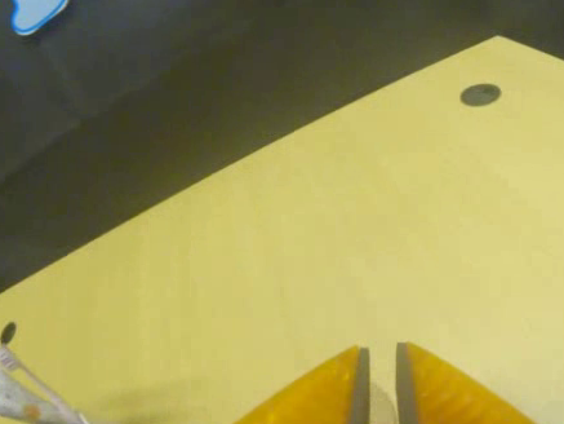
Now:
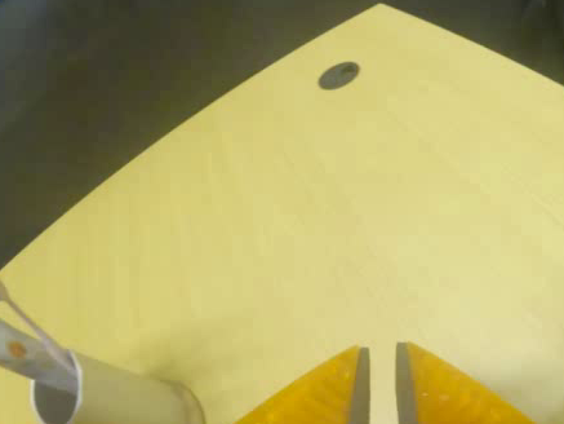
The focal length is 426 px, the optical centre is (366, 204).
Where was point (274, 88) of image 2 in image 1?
[412, 99]
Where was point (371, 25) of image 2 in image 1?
[498, 53]
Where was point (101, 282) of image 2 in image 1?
[224, 269]
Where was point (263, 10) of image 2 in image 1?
[404, 26]
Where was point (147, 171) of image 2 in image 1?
[271, 165]
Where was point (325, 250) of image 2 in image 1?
[517, 236]
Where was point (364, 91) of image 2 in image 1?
[514, 107]
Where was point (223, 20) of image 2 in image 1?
[367, 28]
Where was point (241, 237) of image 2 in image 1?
[417, 226]
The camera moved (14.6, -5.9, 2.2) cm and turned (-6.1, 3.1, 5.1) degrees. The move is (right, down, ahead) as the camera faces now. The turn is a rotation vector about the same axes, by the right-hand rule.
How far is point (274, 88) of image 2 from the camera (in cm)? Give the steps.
Same point in image 1: (412, 99)
Lens distortion: too large to triangulate
Estimated depth ≈ 56.7 cm
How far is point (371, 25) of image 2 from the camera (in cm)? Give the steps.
Same point in image 1: (498, 53)
Lens distortion: too large to triangulate
Estimated depth ≈ 58.8 cm
